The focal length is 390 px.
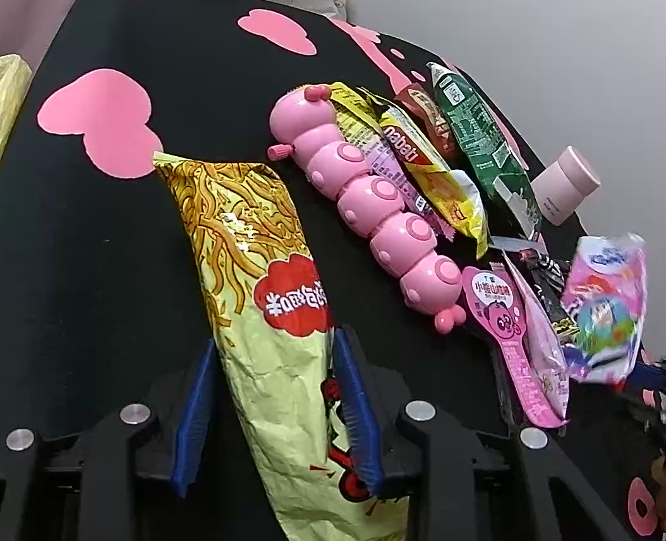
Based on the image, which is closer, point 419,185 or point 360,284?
point 360,284

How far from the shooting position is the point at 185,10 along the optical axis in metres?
0.260

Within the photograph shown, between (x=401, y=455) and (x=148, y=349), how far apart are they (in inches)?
3.47

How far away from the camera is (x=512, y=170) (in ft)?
0.801

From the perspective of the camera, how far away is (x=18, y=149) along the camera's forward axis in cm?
12.5

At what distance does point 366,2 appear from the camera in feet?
4.809

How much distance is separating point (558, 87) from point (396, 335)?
0.870m

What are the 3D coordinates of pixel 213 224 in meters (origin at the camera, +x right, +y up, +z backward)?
(-0.038, 0.015, -0.119)

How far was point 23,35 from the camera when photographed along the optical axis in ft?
0.942

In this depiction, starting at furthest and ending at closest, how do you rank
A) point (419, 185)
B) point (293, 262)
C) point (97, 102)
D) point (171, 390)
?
1. point (419, 185)
2. point (97, 102)
3. point (293, 262)
4. point (171, 390)

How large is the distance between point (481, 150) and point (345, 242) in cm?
15.7

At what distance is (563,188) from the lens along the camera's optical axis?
321mm

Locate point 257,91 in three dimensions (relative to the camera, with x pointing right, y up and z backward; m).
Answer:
(-0.046, 0.116, -0.229)

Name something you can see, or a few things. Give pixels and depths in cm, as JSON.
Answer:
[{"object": "pink caterpillar toy", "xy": [367, 197], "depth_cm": 18.1}, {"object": "pink cup", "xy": [565, 181], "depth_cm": 31.7}, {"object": "long yellow noodle-snack wrapper", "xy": [260, 286], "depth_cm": 11.4}, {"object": "black table", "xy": [76, 248], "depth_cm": 12.0}]

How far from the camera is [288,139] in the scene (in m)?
0.191

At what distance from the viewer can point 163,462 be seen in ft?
0.210

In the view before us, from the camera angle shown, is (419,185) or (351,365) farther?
(419,185)

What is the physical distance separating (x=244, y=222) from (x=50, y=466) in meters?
0.090
